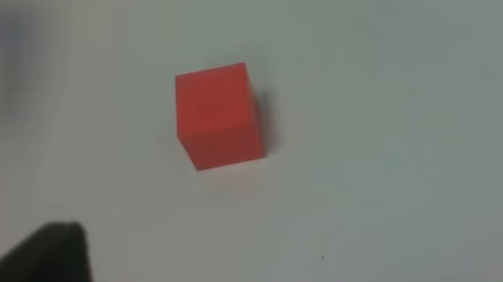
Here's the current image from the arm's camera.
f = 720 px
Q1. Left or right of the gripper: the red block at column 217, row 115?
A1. left

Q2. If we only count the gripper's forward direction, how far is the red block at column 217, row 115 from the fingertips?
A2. 23.5 cm

